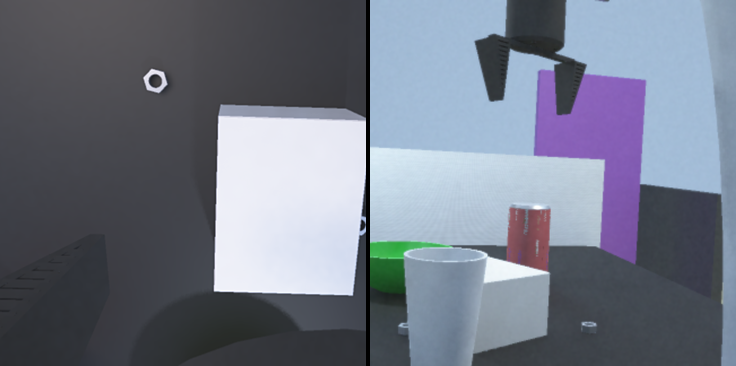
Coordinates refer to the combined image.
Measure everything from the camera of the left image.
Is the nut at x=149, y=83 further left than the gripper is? Yes
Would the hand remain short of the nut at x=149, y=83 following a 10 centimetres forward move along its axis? Yes
